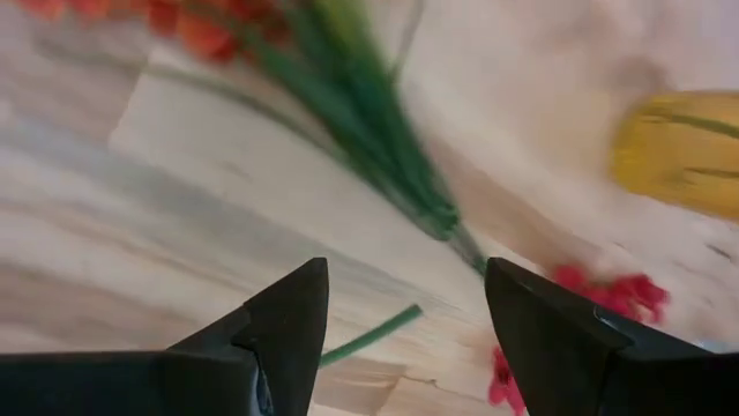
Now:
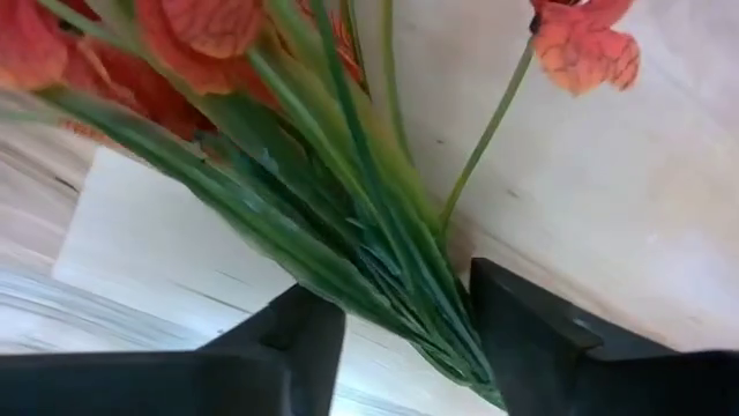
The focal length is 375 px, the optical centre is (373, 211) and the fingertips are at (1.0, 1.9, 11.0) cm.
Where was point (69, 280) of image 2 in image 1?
[121, 148]
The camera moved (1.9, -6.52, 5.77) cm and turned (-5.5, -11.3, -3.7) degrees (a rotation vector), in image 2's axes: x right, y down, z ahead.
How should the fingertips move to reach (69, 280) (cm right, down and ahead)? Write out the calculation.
Match in image 1: (121, 148)
Lens distortion: small
Corrected for the turn = (121, 148) rotated by (5.5, 11.3, 3.7) degrees = (218, 106)
Shift in y = 106 − 280 = -174 px
Pixels from centre = 106 − 211 = -105 px
Depth = (focal length × move down − pixels from centre × move ahead) ÷ shift = (375 × (-6.52) − (-105) × 5.77) ÷ (-174) = (-2445 − (-605.85)) ÷ (-174) = -1839.15 ÷ (-174) = 10.6 cm
Right of the camera = (x − centre x) × depth ÷ focal length = (69 − 373) × 10.6 ÷ 375 = -8.6 cm
Down from the camera = (y − centre y) × depth ÷ focal length = (280 − 211) × 10.6 ÷ 375 = 2.0 cm
From the fingertips = (right, down, depth) − fingertips = (-8.6, 2.0, 10.6) − (1.0, 1.9, 11.0) = (-9.6, 0.1, -0.4) cm
Between the fingers? no
